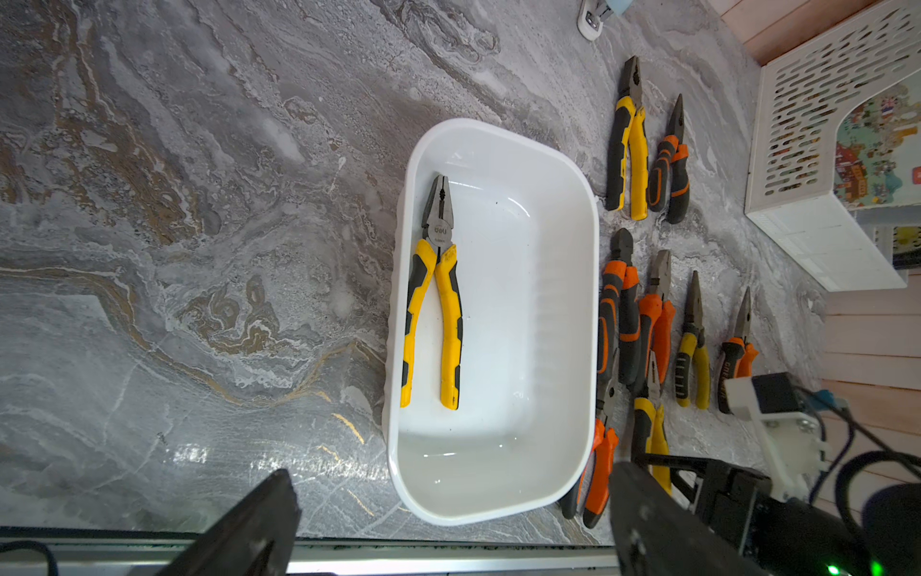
How far ahead along the tool axis is the white storage box at (x=484, y=461) from the TCP? [m] Tell me briefly. 0.114m or so.
Side offset from my fingertips to the white storage box at (x=484, y=461)? [m] Tell me briefly. Estimate: 0.026m to the right.
